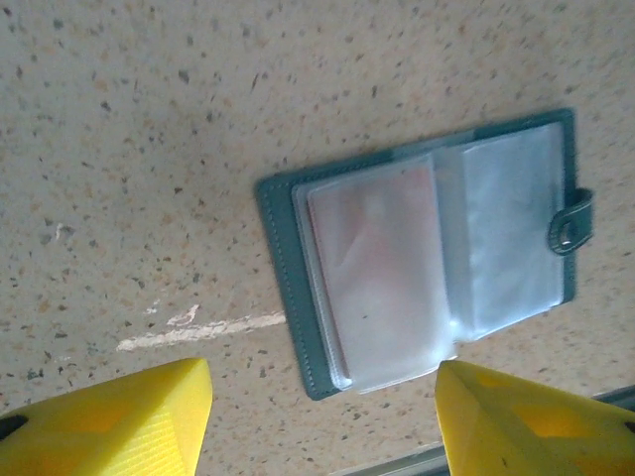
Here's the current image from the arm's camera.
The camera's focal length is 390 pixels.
Depth of the spot at pixel [280, 433] from the viewer? Answer in a sentence. -> I'd estimate 183 millimeters.
How far back from the lens is the holder near [302, 297]? Tell me briefly. -> Roughly 168 millimeters.
distance camera the spot at pixel [282, 218]
Tell me briefly. -> Around 157 millimeters.
At what distance from the camera does the spot at pixel [312, 294] appear? Answer in a sentence. -> That's 168 millimeters.
